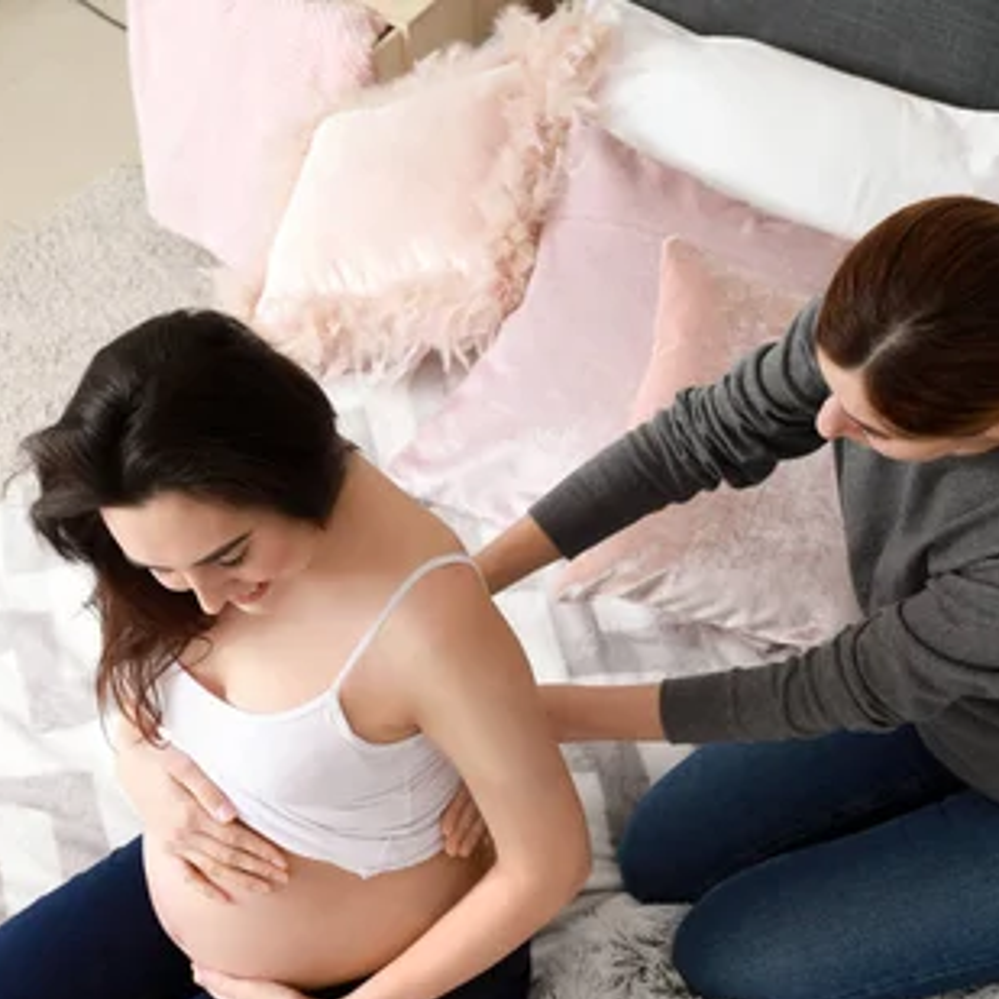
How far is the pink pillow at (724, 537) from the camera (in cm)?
166.7
